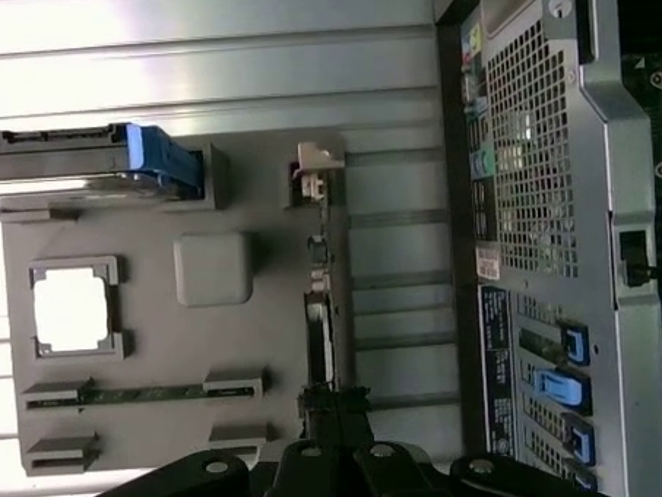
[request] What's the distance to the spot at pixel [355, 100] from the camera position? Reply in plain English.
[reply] Along the camera's viewing axis, the spot at pixel [355, 100] is 36.9 cm out.
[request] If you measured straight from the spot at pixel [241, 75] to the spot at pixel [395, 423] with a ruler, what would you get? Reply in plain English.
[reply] The distance separating the spot at pixel [241, 75] and the spot at pixel [395, 423] is roughly 24.6 cm.
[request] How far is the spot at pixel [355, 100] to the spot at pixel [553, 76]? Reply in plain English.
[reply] The estimated distance from the spot at pixel [553, 76] to the spot at pixel [355, 100] is 14.9 cm.
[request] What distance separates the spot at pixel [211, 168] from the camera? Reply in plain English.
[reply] Looking through the camera, the spot at pixel [211, 168] is about 32.2 cm away.
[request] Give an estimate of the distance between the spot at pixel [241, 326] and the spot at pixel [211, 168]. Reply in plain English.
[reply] Between the spot at pixel [241, 326] and the spot at pixel [211, 168], the distance is 10.4 cm.
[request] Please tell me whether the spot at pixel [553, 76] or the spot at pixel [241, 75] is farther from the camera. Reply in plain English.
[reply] Of the two, the spot at pixel [553, 76] and the spot at pixel [241, 75], the farther is the spot at pixel [241, 75].
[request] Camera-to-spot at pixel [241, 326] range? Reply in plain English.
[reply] The depth of the spot at pixel [241, 326] is 36.5 cm.
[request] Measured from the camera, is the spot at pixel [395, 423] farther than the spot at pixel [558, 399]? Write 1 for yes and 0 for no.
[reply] 1
